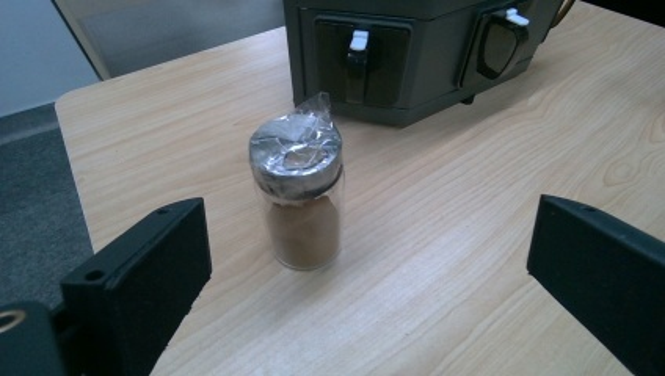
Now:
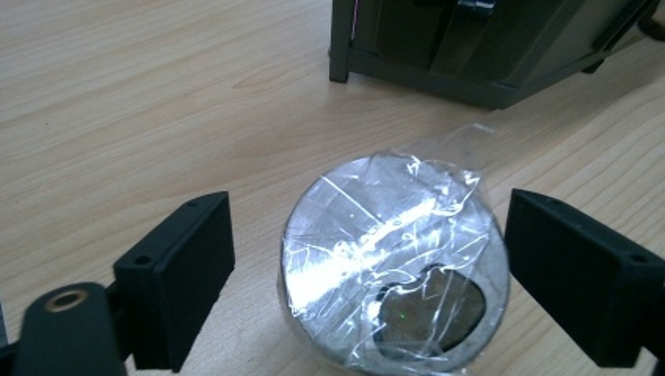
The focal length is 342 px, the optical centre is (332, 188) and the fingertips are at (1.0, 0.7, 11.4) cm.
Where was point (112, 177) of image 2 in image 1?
[157, 177]
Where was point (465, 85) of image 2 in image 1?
[378, 109]
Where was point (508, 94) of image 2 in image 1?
[404, 114]
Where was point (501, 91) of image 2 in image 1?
[400, 111]
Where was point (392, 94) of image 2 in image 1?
[337, 122]
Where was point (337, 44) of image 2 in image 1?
[297, 94]
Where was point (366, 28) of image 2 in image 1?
[311, 83]
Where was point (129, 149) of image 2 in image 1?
[167, 161]
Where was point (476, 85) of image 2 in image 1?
[383, 110]
